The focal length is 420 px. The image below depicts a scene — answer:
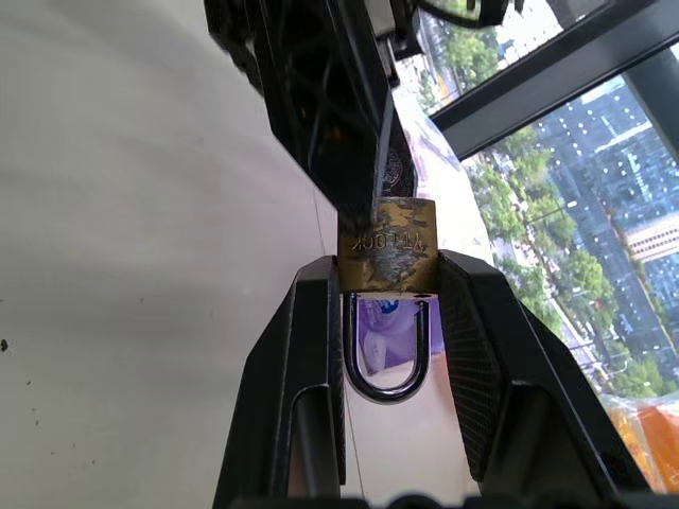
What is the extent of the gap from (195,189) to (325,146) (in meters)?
0.181

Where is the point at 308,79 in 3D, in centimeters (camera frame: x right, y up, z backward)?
(-0.5, 3.7, -8.7)

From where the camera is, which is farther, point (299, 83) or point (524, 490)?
point (299, 83)

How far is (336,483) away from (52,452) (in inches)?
5.09

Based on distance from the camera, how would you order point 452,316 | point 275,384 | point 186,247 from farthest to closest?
point 186,247, point 452,316, point 275,384

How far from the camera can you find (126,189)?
21.9cm

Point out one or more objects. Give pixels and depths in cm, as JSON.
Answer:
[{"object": "small scuffed brass padlock", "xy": [389, 259], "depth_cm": 9.9}]

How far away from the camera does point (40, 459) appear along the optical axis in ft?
0.464

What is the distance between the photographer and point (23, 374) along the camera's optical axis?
148 millimetres

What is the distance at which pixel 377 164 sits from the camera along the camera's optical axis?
3.77 inches

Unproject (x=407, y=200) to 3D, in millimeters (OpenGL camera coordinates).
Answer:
(18, 13, -100)

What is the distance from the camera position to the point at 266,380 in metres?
0.063

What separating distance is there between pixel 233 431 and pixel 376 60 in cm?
7.5

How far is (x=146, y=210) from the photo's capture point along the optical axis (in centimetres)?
22.2

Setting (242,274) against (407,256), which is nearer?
(407,256)

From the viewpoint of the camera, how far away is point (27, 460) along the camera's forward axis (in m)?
0.139

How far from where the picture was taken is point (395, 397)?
104 mm

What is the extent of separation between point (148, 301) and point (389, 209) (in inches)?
5.70
